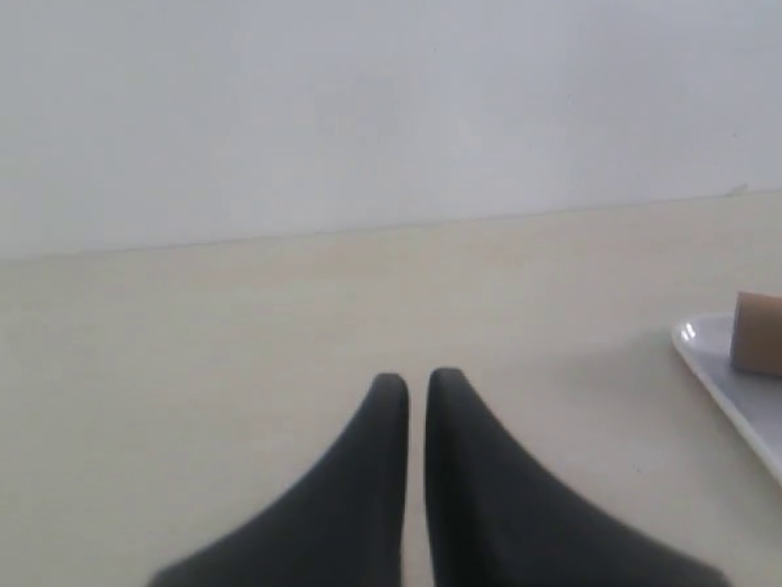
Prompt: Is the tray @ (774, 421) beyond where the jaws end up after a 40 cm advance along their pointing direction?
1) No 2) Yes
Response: 1)

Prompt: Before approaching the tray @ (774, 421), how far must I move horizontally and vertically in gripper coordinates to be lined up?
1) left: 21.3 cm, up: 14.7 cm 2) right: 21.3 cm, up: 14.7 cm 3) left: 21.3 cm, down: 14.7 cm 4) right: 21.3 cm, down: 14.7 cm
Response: 4)

